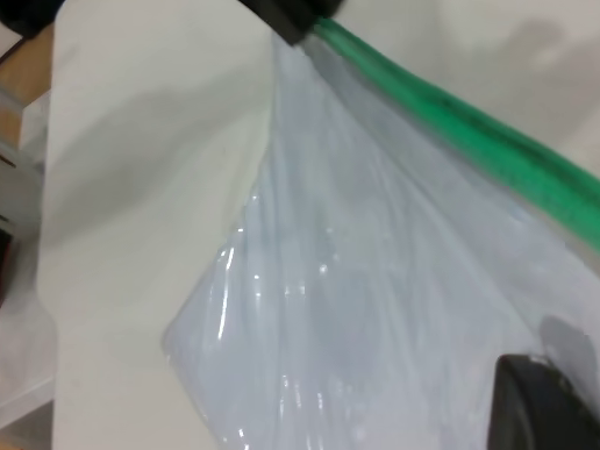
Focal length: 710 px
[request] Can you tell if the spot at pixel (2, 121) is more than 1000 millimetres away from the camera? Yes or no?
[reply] Yes.
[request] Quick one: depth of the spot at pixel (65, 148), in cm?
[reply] 57.3 centimetres.
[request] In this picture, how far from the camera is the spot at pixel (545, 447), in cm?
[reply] 9.5 centimetres.
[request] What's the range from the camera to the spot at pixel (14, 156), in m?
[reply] 1.308 metres.
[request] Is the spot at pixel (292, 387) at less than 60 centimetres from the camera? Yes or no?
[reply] Yes.
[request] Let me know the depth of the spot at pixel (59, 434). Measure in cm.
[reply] 41.6 centimetres.
